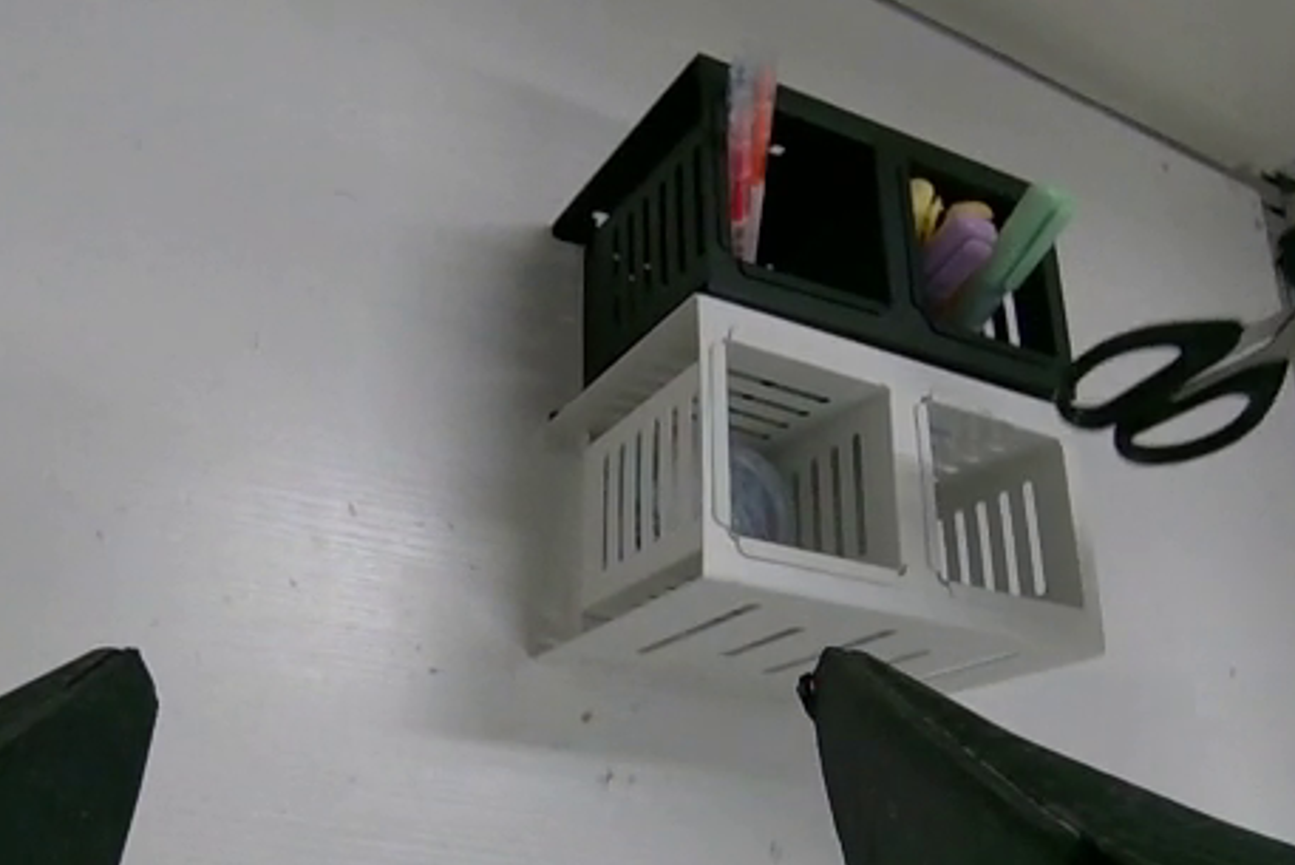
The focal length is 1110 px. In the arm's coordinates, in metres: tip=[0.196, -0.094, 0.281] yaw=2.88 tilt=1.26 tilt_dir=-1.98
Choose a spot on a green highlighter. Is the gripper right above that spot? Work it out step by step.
Green highlighter: at (1047, 208)
Going straight down, the gripper lands at: (183, 840)
Gap right in the image ≈ 0.301 m
Gap up in the image ≈ 0.251 m
Image right, in the arm's axes = (cos(yaw), sin(yaw)) = (cos(2.88), sin(2.88)) = (-0.966, 0.259)
Image up, in the arm's axes = (-sin(yaw), cos(yaw)) = (-0.259, -0.966)
Move = gap right · image right + gap up · image up = 0.301 · (-0.966, 0.259) + 0.251 · (-0.259, -0.966) = (-0.356, -0.165) m
New position = tip + move = (0.196, -0.094) + (-0.356, -0.165) = (-0.160, -0.259) m
Distance to move = √((-0.356)² + (-0.165)²) = 0.392 m
Lined up (within 0.02 m)? 0.392 ≥ 0.02, so no
